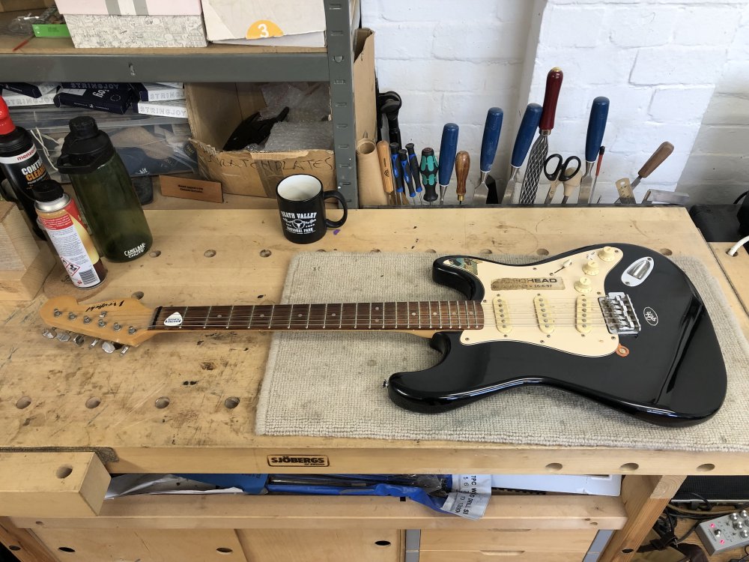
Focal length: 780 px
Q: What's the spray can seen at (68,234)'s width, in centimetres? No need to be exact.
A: 5 cm
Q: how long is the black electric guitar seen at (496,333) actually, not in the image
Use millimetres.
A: 956 mm
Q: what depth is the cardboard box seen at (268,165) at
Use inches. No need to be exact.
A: 53 in
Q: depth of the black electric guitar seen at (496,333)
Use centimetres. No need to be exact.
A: 109 cm
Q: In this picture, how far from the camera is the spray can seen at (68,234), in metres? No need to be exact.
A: 1.14 m
